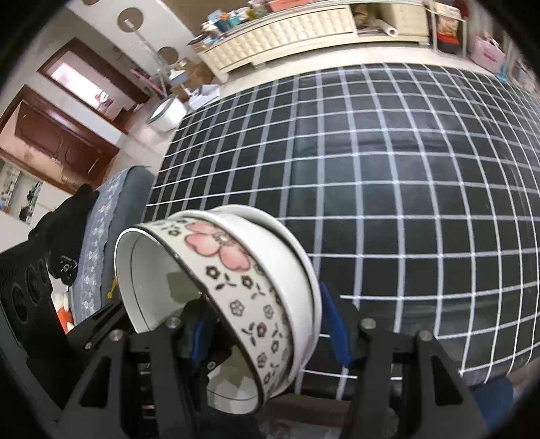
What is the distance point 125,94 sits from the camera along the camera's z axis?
220.8cm

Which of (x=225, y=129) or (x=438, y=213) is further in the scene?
(x=225, y=129)

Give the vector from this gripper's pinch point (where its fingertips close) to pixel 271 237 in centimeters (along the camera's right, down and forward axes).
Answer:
(-0.1, -3.3, -3.2)

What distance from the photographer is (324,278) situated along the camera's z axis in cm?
22.2

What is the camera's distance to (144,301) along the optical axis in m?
0.110

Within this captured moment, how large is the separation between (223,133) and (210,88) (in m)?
1.389

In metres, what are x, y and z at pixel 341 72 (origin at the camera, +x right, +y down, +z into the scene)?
(0.144, -0.323, 0.314)

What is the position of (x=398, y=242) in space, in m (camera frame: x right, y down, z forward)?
(0.142, 0.014, 0.197)

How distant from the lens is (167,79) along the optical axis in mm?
1420

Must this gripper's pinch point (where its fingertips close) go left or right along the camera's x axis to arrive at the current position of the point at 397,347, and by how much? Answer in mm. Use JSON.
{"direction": "right", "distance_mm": 48}

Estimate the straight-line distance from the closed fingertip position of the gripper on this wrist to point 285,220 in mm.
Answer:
145

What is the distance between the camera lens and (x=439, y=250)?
17.2 centimetres

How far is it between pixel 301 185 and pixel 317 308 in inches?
8.03

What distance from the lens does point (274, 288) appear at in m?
0.079

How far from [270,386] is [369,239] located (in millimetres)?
191

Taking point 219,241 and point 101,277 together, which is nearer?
point 219,241

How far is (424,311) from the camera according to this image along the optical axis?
0.161 m

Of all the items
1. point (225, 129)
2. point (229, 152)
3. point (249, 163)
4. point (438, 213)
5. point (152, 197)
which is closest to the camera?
point (438, 213)

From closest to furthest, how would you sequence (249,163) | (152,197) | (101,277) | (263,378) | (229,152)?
1. (263,378)
2. (249,163)
3. (229,152)
4. (152,197)
5. (101,277)

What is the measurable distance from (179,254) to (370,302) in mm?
198

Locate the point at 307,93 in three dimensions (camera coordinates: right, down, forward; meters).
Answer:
(0.070, -0.259, 0.327)

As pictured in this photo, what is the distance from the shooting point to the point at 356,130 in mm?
261

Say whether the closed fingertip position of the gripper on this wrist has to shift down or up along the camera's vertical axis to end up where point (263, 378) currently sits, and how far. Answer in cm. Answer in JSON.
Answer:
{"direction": "down", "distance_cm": 1.9}

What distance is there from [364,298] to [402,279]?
1.86 inches

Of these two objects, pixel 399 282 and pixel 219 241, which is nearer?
pixel 219 241

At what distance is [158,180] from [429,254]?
535 mm

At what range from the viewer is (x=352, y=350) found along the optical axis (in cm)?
6.3
